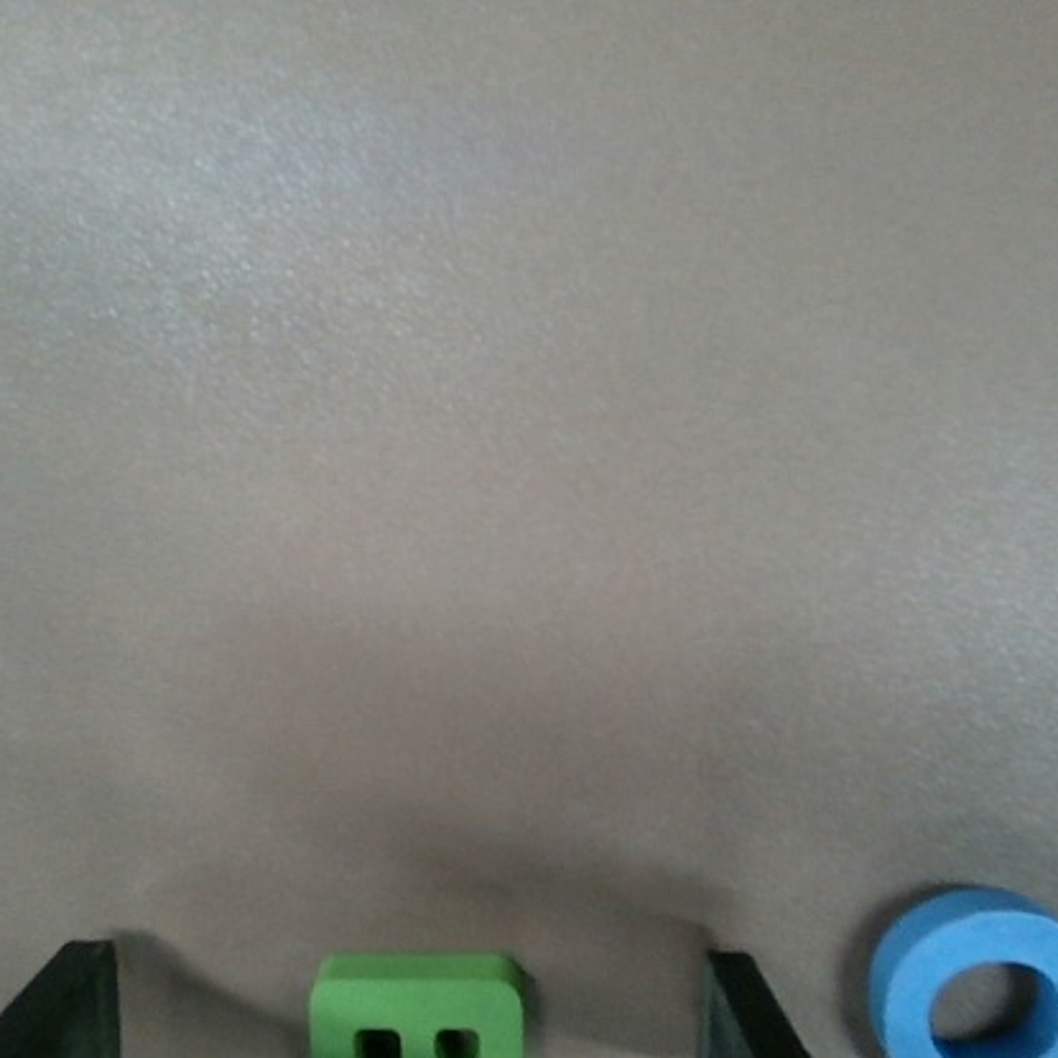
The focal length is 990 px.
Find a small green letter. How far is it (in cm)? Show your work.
Location: (416, 1033)
Edges: (312, 1047), (524, 1039)
Apparent size = √((524 − 312)² + (1047 − 1039)²) = 212 px
Real size ≈ 3.1 cm
Distance from the camera = focal length × real size ÷ apparent size = 990 × 3.1 ÷ 212 = 14.5 cm
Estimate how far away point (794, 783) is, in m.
0.144
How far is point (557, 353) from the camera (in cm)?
13.7
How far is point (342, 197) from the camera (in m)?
0.135
